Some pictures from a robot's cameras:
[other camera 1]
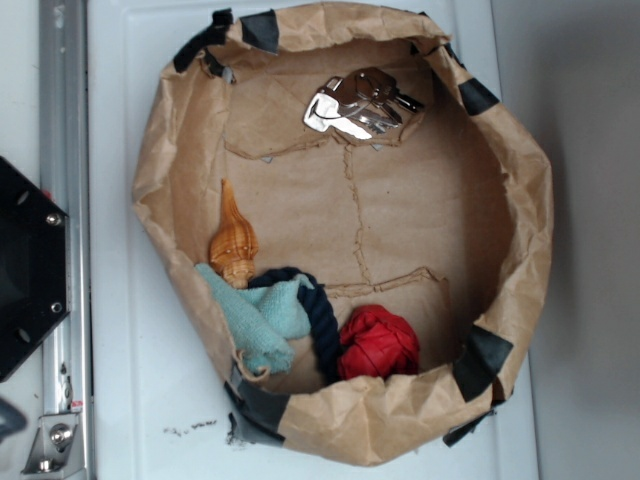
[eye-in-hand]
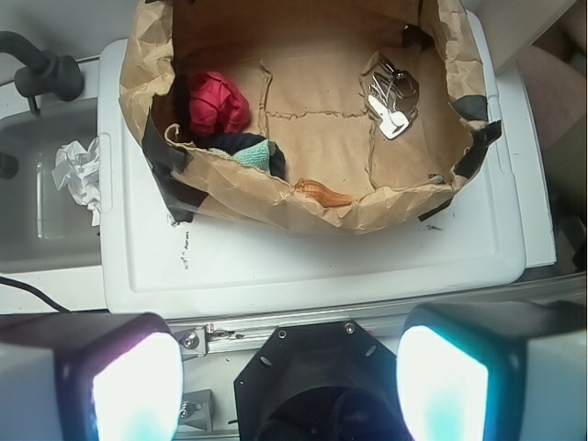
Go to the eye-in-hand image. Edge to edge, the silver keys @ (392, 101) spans 2.2 inches.
